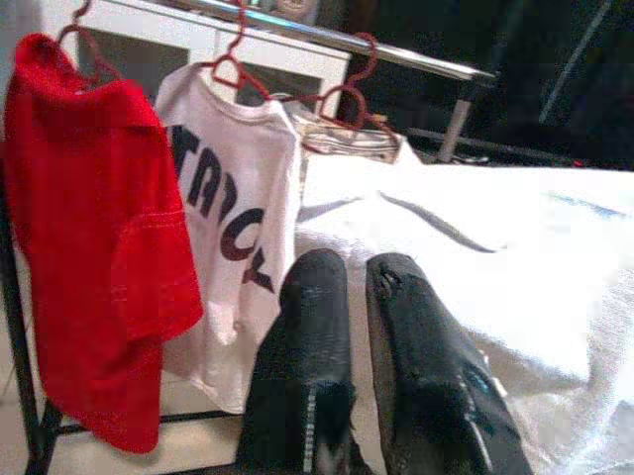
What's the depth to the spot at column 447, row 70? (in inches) 25.9 in
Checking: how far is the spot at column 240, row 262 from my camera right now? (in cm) 55.7 cm
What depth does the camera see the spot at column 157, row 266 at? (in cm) 48.2 cm
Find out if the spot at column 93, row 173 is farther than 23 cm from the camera yes
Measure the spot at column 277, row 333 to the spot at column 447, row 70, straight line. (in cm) 69.5 cm
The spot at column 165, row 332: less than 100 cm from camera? yes
